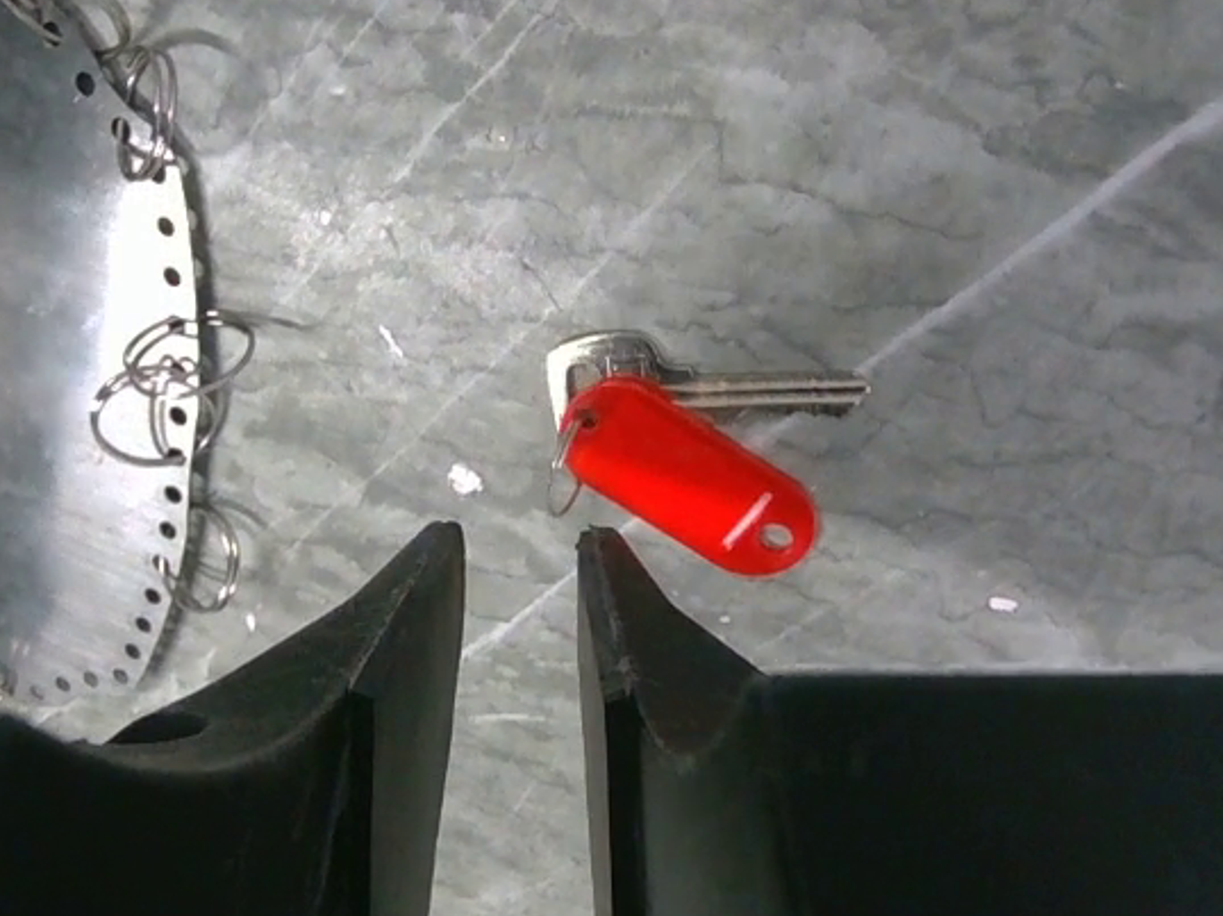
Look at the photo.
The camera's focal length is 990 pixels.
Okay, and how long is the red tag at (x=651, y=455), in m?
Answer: about 0.048 meters
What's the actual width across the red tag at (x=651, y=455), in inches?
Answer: about 0.8 inches
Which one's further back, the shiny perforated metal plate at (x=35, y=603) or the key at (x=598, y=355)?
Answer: the shiny perforated metal plate
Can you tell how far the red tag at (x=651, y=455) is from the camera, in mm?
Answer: about 167 millimeters
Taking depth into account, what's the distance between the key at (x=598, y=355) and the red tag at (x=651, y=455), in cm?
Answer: about 1.9 centimeters
